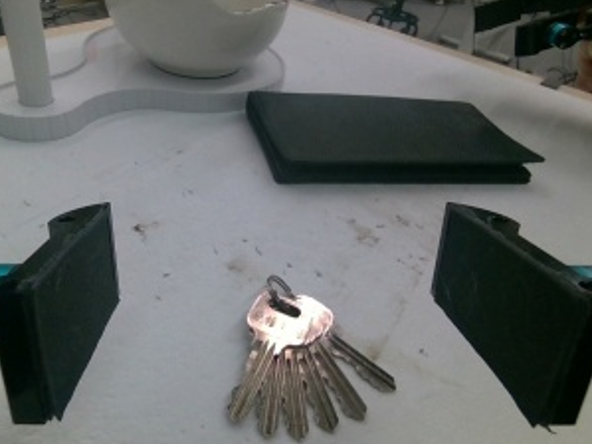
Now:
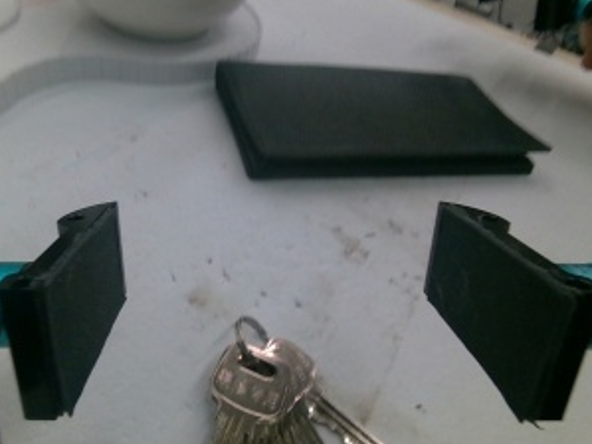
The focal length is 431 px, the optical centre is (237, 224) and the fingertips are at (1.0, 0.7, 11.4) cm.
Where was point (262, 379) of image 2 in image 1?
[289, 318]
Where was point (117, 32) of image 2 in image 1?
[165, 72]
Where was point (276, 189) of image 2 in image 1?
[299, 190]
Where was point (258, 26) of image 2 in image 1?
[282, 66]
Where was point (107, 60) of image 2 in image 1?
[157, 92]
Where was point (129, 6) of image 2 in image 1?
[174, 50]
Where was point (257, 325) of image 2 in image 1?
[284, 284]
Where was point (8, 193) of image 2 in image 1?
[83, 189]
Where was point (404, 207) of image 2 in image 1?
[411, 205]
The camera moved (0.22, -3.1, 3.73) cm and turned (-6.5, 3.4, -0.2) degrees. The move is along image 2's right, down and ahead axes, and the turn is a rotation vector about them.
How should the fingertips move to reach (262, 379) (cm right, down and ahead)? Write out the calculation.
Match in image 1: (289, 318)
Lens distortion: small
Without the rotation = (289, 318) rotated by (6.5, -3.4, 0.2) degrees = (262, 268)
Shift in y = 268 − 379 = -111 px
Pixels from centre = 268 − 224 = 44 px
Depth = (focal length × move down − pixels from centre × move ahead) ÷ shift = (431 × (-3.1) − 44 × 3.73) ÷ (-111) = (-1336.1 − 164.12) ÷ (-111) = -1500.22 ÷ (-111) = 13.5 cm
Right of the camera = (x − centre x) × depth ÷ focal length = (262 − 237) × 13.5 ÷ 431 = 0.8 cm
Down from the camera = (y − centre y) × depth ÷ focal length = (379 − 224) × 13.5 ÷ 431 = 4.9 cm
From the fingertips = (right, down, depth) − fingertips = (0.8, 4.9, 13.5) − (1.0, 0.7, 11.4) = (-0.2, 4.2, 2.1) cm
Is that point where the fingertips would close? no
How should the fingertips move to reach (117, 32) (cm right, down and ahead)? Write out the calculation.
Match in image 1: (165, 72)
Lens distortion: small
Without the rotation = (165, 72) rotated by (6.5, -3.4, 0.2) degrees = (135, 12)
Shift in y = 12 − 32 = -20 px
Pixels from centre = 12 − 224 = -212 px
Depth = (focal length × move down − pixels from centre × move ahead) ÷ shift = (431 × (-3.1) − (-212) × 3.73) ÷ (-20) = (-1336.1 − (-790.76)) ÷ (-20) = -545.34 ÷ (-20) = 27.3 cm
Right of the camera = (x − centre x) × depth ÷ focal length = (117 − 237) × 27.3 ÷ 431 = -7.6 cm
Down from the camera = (y − centre y) × depth ÷ focal length = (32 − 224) × 27.3 ÷ 431 = -12.2 cm
From the fingertips = (right, down, depth) − fingertips = (-7.6, -12.2, 27.3) − (1.0, 0.7, 11.4) = (-8.6, -12.9, 15.9) cm
Is that point where the fingertips would close? no
